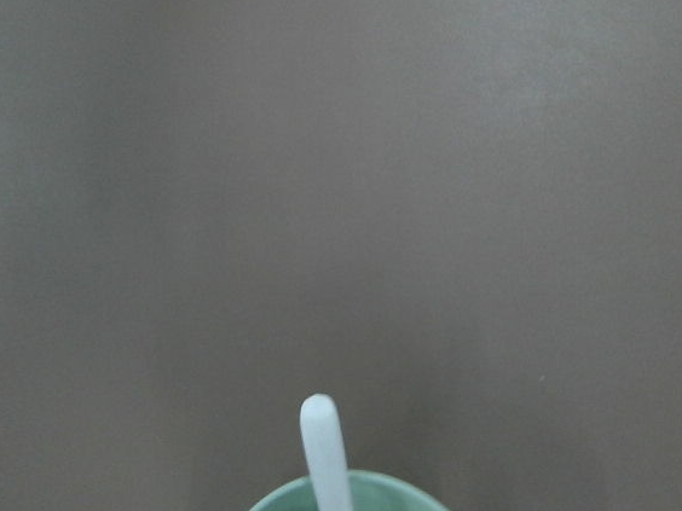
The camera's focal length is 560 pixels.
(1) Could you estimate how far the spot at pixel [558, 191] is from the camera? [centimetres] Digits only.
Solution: 32.9
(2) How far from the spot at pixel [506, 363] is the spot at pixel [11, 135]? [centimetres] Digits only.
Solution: 36.4
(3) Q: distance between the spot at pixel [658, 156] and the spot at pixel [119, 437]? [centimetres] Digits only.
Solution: 35.4
